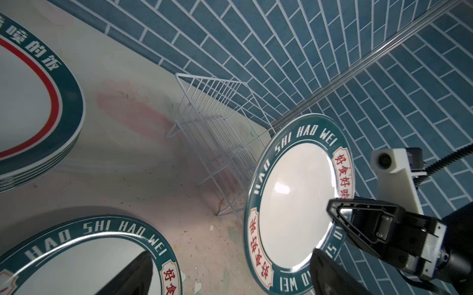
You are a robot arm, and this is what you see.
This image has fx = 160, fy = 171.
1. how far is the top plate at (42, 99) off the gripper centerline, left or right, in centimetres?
21.0 cm to the left to line up with the top plate at (42, 99).
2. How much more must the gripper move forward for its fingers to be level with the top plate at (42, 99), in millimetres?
About 138 mm, forward only.
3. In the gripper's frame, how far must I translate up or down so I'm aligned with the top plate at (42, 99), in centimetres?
The up/down move of the end effector in its own frame that lines it up with the top plate at (42, 99) is 6.3 cm up.
